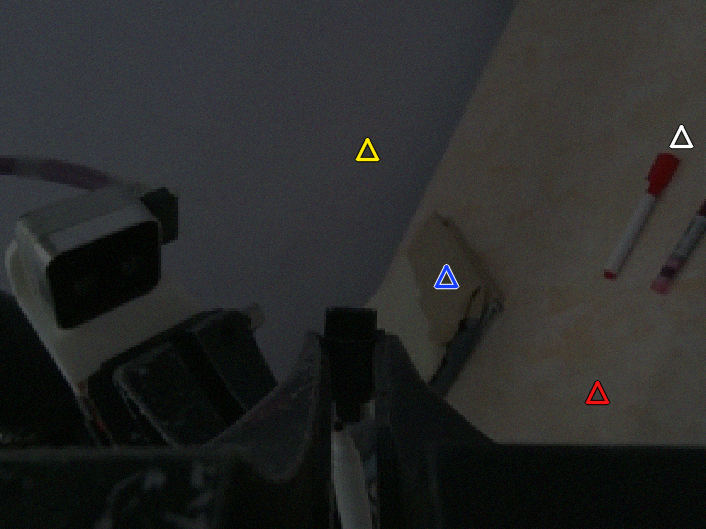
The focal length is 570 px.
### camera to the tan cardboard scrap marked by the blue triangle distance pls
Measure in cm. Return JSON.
{"answer_cm": 55.8}

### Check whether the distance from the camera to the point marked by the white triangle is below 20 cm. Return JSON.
{"answer": false}

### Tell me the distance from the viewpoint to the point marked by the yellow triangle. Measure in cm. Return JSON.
{"answer_cm": 79.1}

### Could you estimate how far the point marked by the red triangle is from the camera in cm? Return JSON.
{"answer_cm": 38.6}

